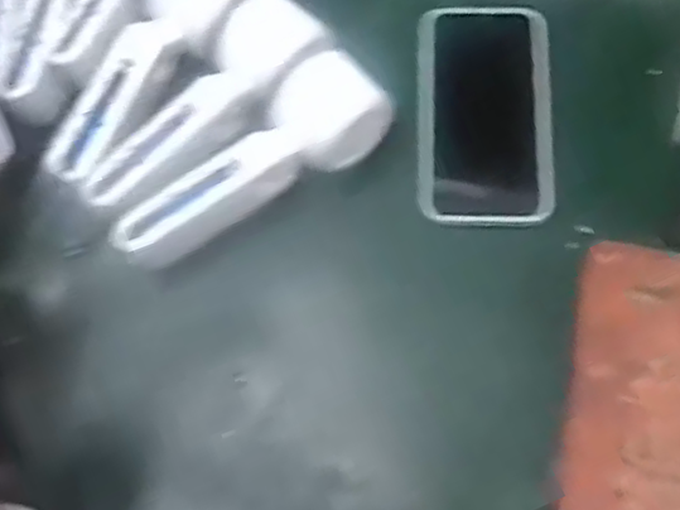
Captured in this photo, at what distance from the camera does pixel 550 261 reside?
1.472 ft

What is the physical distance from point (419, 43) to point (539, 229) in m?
0.144

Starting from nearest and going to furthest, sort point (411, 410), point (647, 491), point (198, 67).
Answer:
point (647, 491)
point (411, 410)
point (198, 67)

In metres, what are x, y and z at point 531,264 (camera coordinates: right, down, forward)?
(0.109, 0.005, 0.445)

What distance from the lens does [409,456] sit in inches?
16.57

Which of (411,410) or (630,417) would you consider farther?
(411,410)

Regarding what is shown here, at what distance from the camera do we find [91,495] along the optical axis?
16.52 inches

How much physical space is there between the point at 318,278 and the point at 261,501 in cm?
12.5

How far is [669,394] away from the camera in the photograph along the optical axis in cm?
38.0

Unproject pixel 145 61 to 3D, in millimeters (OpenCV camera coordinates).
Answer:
(-113, -113, 470)

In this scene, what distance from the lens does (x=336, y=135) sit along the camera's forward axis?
1.483 feet

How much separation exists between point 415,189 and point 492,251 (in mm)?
58

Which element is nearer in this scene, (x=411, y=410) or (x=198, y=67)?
(x=411, y=410)

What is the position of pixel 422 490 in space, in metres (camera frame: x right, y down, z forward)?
(0.043, 0.124, 0.415)

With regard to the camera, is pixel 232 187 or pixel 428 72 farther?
pixel 428 72

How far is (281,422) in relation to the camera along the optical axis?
43.1cm

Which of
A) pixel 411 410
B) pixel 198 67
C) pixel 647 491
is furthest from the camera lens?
pixel 198 67

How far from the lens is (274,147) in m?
0.452

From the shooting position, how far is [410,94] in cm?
48.9

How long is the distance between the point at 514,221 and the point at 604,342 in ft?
0.296

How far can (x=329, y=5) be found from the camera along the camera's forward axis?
51.7 centimetres

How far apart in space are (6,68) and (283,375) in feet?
0.801
